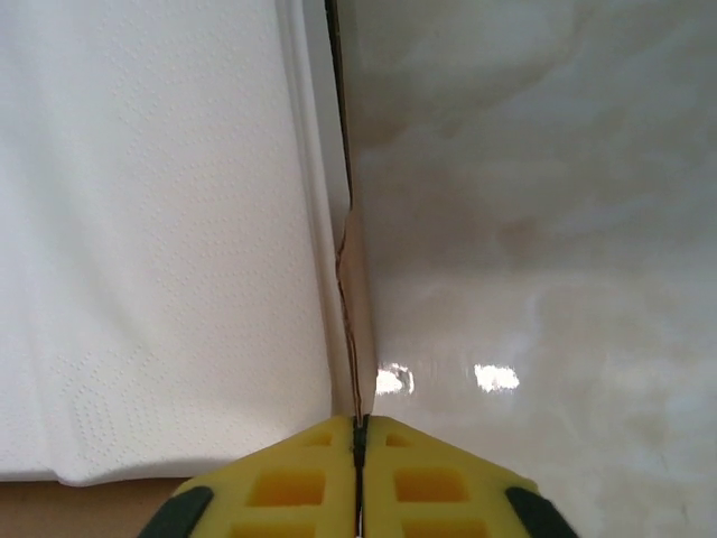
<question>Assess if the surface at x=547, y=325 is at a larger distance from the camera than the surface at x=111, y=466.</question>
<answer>No.</answer>
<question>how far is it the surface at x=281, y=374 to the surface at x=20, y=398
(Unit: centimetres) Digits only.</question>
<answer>10</answer>
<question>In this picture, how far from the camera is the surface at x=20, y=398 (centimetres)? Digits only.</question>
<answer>16</answer>
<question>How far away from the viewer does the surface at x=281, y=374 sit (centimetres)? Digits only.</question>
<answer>15</answer>
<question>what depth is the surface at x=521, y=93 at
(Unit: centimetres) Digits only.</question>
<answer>12</answer>
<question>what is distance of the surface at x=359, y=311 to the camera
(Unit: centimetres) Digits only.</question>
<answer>14</answer>
